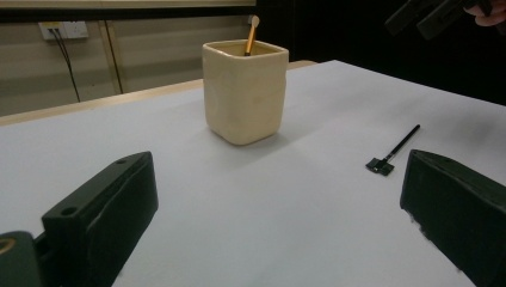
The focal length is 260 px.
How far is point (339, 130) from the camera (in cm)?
36.4
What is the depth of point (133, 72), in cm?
141.7
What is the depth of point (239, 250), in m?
0.194
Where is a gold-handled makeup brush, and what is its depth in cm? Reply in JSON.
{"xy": [255, 20], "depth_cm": 32.9}
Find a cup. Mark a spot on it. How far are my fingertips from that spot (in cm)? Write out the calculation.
Where the fingertips would meet: pixel (277, 158), depth ~ 11.2 cm
Cup: pixel (245, 80), depth ~ 26.8 cm
Forward = object depth - fingertip depth = 26.8 - 11.2 = 15.6 cm
Right of the fingertips ~ -1.8 cm
Down from the fingertips ~ -7.1 cm
Straight-line distance = sqrt(forward**2 + right**2 + down**2) = sqrt(15.6**2 + (-1.8)**2 + (-7.1)**2) = 17.2 cm
